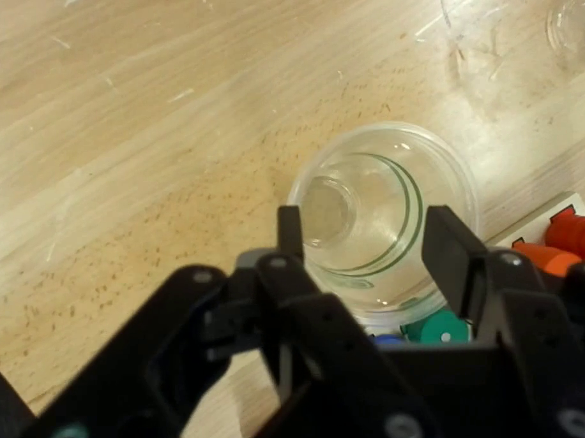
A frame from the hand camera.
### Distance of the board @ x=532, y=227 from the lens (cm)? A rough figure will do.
35 cm.

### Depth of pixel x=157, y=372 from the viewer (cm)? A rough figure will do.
9 cm.

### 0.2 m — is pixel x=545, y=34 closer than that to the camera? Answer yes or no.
No.

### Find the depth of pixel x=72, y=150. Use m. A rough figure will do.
0.29 m.

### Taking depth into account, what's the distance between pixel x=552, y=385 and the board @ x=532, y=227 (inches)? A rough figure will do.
12 in.

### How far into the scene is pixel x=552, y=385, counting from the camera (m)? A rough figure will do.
0.08 m.

